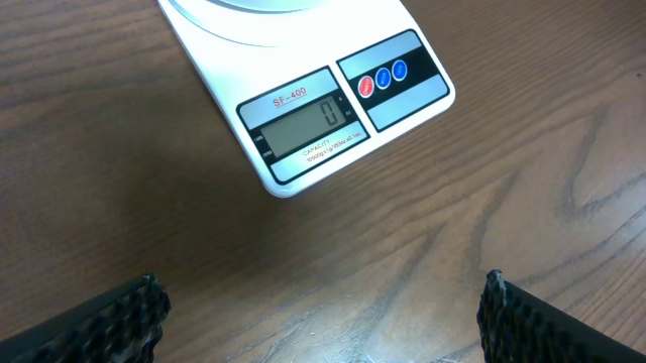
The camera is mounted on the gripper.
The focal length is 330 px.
L/R of the blue tare button @ (400, 69) w.r.t. gripper:
Right.
the scale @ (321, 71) approach depth from fingertips:
15.1cm.
gripper move toward the grey display:
0.6cm to the left, 1.7cm up and 13.0cm forward.
the scale above/below tool axis (wrist cam):
4.3cm up.
forward distance from the gripper tips along the gripper's axis to the blue tare button @ (400, 69):
16.6cm.
